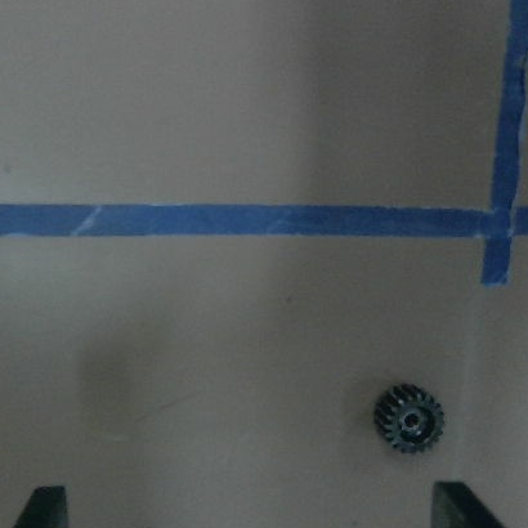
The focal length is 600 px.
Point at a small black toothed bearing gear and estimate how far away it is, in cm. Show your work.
Pixel: (408, 417)
Endpoints: (385, 394), (434, 443)
Span in pixels = √((434 - 385)² + (443 - 394)²) = 69 px
Physical span ≈ 2.4 cm
Distance from the camera = focal length × physical span / span in pixels = 600 × 2.4 / 69 = 20.9 cm
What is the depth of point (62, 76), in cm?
18.2
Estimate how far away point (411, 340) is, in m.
0.21
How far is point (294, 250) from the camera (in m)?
0.20
